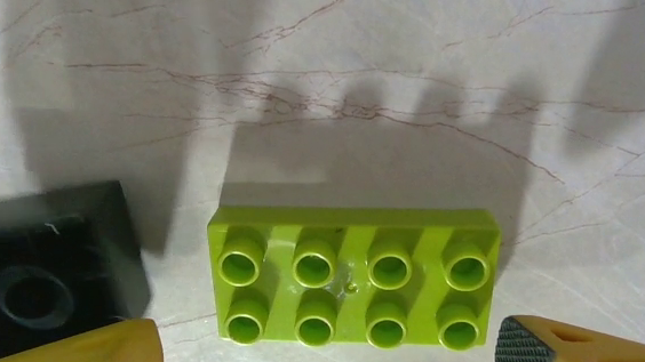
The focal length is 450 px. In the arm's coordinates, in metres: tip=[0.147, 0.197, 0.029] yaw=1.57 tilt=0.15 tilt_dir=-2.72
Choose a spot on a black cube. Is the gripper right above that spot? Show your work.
Black cube: at (52, 265)
Going straight down, the gripper lands at: (332, 317)
Offset right in the picture ≈ -0.055 m
Offset up in the picture ≈ 0.018 m
Picture right, in the arm's axes = (cos(yaw), sin(yaw)) = (cos(1.57), sin(1.57)) = (0.001, 1.000)
Picture up, in the arm's axes = (-sin(yaw), cos(yaw)) = (-1.000, 0.001)
Move = offset right · picture right + offset up · picture up = -0.055 · (0.001, 1.000) + 0.018 · (-1.000, 0.001) = (-0.018, -0.055) m
Target = tip + move = (0.147, 0.197) + (-0.018, -0.055) = (0.129, 0.142) m
Length of the move = √((-0.018)² + (-0.055)²) = 0.058 m
Lined up (within 0.02 m)? 0.058 ≥ 0.02, so no
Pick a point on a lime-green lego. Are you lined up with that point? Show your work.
Lime-green lego: at (317, 276)
Going straight down, the gripper lands at: (332, 317)
Offset right in the picture ≈ -0.004 m
Offset up in the picture ≈ 0.011 m
Picture right, in the arm's axes = (cos(yaw), sin(yaw)) = (cos(1.57), sin(1.57)) = (0.001, 1.000)
Picture up, in the arm's axes = (-sin(yaw), cos(yaw)) = (-1.000, 0.001)
Move = offset right · picture right + offset up · picture up = -0.004 · (0.001, 1.000) + 0.011 · (-1.000, 0.001) = (-0.011, -0.004) m
Target = tip + move = (0.147, 0.197) + (-0.011, -0.004) = (0.136, 0.193) m
Length of the move = √((-0.011)² + (-0.004)²) = 0.012 m
Lined up (within 0.02 m)? 0.012 < 0.02, so yes
